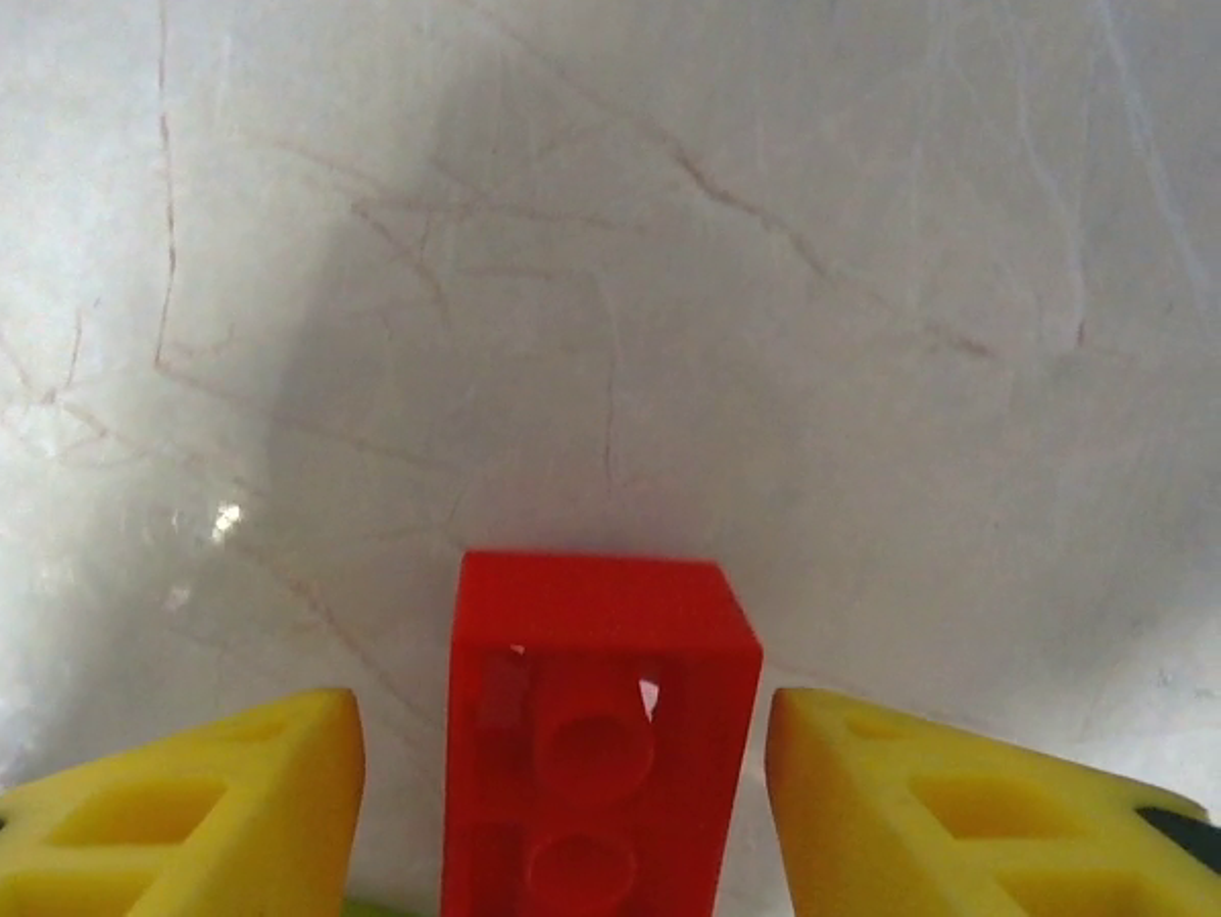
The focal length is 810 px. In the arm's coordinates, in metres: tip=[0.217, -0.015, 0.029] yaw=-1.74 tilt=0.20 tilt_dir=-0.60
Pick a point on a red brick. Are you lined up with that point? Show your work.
Red brick: pixel (599, 734)
Where the gripper would land: (562, 732)
Gap right in the image ~ 0.003 m
Gap up in the image ~ 0.004 m
Image right, in the arm's axes = (cos(yaw), sin(yaw)) = (cos(-1.74), sin(-1.74)) = (-0.168, -0.986)
Image up, in the arm's axes = (-sin(yaw), cos(yaw)) = (0.986, -0.168)
Move = gap right * image right + gap up * image up = 0.003 * (-0.168, -0.986) + 0.004 * (0.986, -0.168) = (0.003, -0.004) m
Target = tip + move = (0.217, -0.015) + (0.003, -0.004) = (0.220, -0.019) m
Length of the move = sqrt(0.003**2 + (-0.004)**2) = 0.005 m
Lined up (within 0.02 m)? 0.005 < 0.02, so yes
